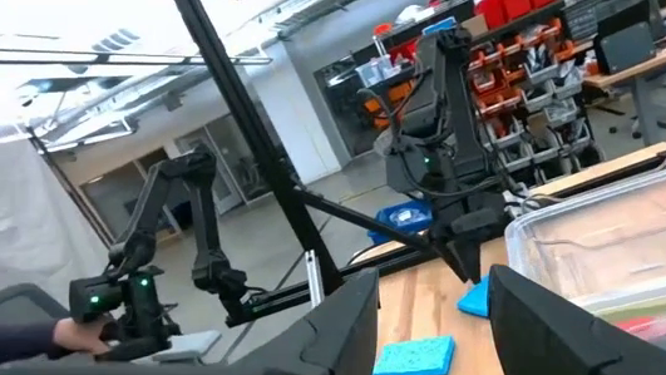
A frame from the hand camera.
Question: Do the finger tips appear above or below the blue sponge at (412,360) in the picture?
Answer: above

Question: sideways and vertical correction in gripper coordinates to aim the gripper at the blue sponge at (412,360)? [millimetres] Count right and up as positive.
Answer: [17, -308]

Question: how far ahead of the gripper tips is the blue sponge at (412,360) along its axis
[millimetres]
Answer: 326

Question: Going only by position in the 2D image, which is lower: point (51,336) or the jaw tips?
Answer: point (51,336)

